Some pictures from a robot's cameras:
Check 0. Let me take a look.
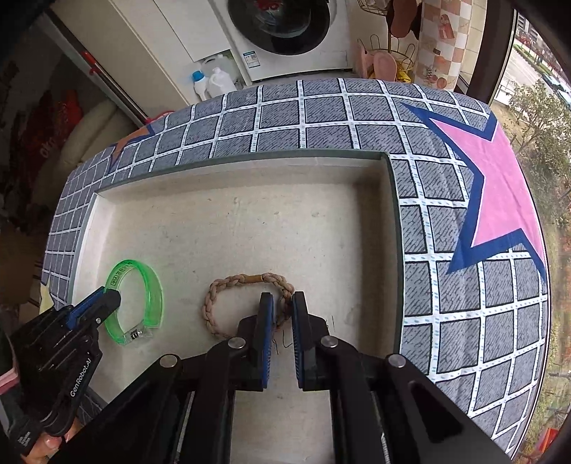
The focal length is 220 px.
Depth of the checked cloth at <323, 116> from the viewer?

Roughly 17.9 cm from the viewpoint.

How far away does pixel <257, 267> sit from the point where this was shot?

About 14.2 cm.

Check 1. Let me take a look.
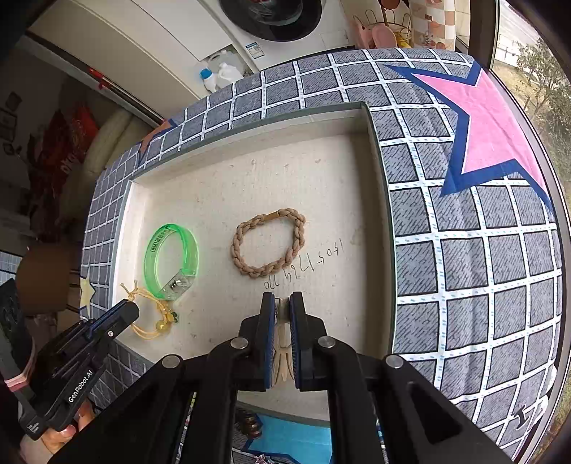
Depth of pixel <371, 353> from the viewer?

About 11.9 cm from the camera.

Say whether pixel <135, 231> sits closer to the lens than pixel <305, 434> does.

no

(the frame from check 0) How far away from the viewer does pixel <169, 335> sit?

About 13.8 cm from the camera.

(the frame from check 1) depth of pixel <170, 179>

24.3 cm.

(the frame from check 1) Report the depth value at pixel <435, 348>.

10.5 cm or so.

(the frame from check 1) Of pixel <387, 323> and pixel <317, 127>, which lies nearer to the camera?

Pixel <387, 323>.

